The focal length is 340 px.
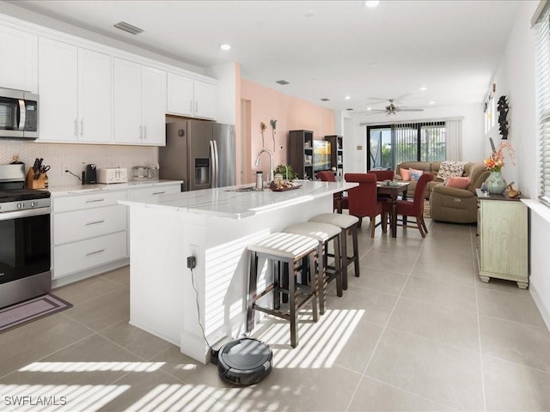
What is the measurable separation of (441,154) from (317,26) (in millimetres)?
7520

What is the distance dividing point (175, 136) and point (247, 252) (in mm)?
2749

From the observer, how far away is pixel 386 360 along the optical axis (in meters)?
2.01

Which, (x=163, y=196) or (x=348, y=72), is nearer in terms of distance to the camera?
(x=163, y=196)

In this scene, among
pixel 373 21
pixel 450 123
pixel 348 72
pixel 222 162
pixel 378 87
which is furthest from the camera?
pixel 450 123

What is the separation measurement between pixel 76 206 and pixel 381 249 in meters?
3.60

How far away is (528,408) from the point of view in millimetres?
1605

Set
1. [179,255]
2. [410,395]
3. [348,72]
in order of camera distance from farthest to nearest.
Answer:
[348,72], [179,255], [410,395]

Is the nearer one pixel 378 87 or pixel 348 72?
pixel 348 72

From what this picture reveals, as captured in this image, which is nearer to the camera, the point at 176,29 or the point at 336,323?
the point at 336,323

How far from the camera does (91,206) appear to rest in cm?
343

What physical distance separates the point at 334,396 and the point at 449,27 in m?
4.11

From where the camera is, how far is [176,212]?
2098 mm

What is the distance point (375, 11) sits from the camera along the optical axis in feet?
11.4

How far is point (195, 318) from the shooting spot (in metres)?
2.02

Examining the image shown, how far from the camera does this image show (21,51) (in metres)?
3.06

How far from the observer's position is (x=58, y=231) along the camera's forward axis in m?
3.17

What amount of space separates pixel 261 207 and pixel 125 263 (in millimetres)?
2621

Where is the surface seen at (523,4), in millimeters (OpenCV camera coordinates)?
(2416, -1957, 3299)

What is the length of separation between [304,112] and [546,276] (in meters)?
6.71

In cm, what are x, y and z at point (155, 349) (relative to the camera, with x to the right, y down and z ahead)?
(-74, 90, 212)

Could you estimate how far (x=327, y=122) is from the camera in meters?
9.77

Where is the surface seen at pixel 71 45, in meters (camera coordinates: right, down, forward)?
(-2.04, -1.62, 3.42)
